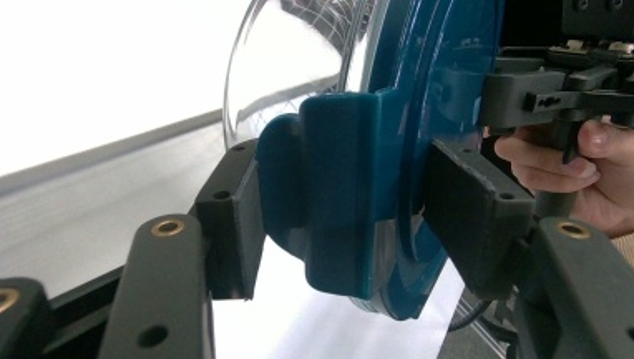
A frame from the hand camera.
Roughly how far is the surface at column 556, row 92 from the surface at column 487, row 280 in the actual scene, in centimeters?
That's roughly 12.7 cm.

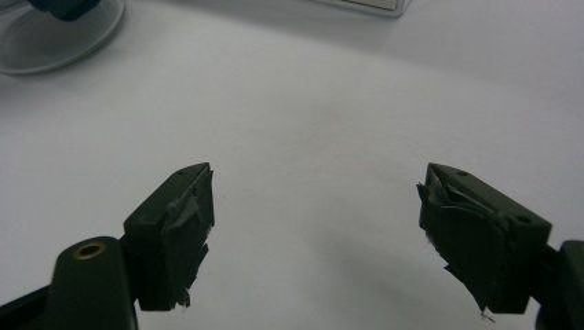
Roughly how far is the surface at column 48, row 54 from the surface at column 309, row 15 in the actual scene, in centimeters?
That's roughly 21.2 cm.

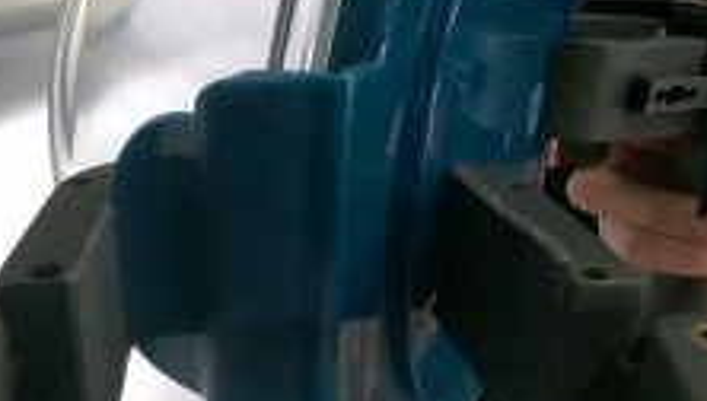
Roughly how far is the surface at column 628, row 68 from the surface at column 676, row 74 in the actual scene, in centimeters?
That's roughly 1.7 cm.

